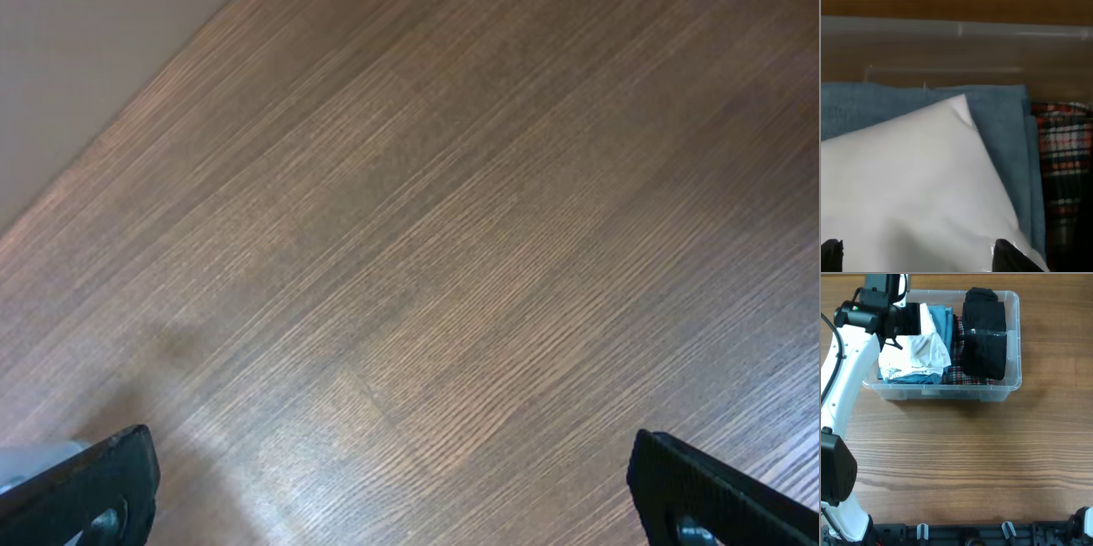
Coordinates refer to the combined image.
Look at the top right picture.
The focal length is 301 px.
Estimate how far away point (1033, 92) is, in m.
0.253
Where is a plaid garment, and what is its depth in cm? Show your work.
Location: (1063, 157)
Opposite edges: (1064, 102), (1064, 260)
Size in pixels = 260 - 102 = 158 px
True size: about 12.6 cm
Distance = focal length * true size / size in pixels = 301 * 12.6 / 158 = 24.0 cm
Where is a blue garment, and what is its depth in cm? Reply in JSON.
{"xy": [856, 112], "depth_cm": 17.5}
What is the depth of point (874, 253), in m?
0.143
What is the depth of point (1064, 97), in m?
0.254
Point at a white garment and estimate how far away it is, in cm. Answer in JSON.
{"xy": [902, 185], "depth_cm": 15.0}
